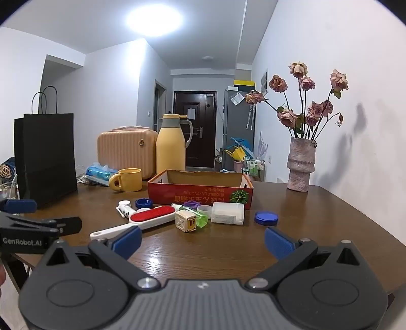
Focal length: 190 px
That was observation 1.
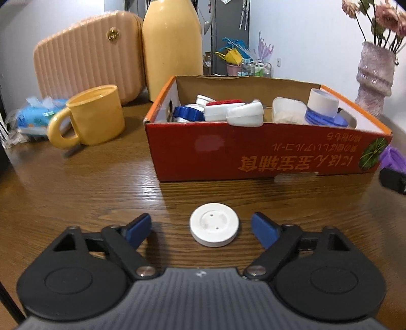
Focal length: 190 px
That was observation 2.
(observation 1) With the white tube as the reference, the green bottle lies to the right in the picture.
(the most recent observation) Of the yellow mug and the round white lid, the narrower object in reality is the round white lid.
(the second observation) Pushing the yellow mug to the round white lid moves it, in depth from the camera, closer
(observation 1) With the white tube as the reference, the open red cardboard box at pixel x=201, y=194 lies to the right in the picture.
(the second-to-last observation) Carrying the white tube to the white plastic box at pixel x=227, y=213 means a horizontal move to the right in the frame.
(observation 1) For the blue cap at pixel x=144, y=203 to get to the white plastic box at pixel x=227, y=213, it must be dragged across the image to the right.
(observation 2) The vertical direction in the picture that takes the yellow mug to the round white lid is down.
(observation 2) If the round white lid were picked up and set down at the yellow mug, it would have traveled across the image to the left.
